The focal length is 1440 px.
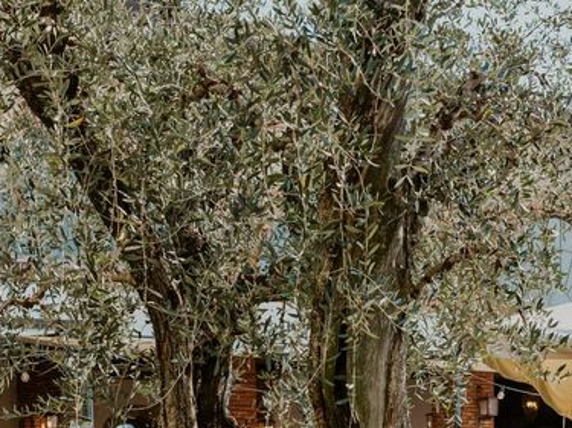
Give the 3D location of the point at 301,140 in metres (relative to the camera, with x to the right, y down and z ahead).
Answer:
(0.05, -0.22, 4.35)

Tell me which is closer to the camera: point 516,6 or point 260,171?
point 260,171

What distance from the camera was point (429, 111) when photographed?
4.67m

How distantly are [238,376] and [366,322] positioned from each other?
130 cm

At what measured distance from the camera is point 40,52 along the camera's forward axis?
182 inches

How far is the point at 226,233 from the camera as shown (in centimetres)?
478

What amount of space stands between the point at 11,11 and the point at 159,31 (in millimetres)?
531

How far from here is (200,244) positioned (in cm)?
476

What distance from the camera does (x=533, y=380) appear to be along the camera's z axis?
556 centimetres

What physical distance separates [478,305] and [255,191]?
3.97 ft

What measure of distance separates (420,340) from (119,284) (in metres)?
1.18

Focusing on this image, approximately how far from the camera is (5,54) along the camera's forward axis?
4602 millimetres

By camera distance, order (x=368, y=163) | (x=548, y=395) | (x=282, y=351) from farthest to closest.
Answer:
(x=548, y=395) > (x=282, y=351) > (x=368, y=163)

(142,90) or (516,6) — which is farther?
(516,6)

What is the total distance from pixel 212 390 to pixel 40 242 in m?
0.85

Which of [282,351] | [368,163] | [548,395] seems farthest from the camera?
[548,395]

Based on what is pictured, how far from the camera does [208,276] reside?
4.58 meters

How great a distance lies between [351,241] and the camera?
14.4 feet

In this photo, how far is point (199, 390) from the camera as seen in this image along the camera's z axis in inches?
195

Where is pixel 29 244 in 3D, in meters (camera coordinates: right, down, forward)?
(-0.94, 0.11, 5.34)

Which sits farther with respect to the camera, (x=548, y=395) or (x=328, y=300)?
(x=548, y=395)

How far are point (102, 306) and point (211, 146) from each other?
2.24 ft

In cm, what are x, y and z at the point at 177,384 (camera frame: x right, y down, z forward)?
(-36, 56, 477)
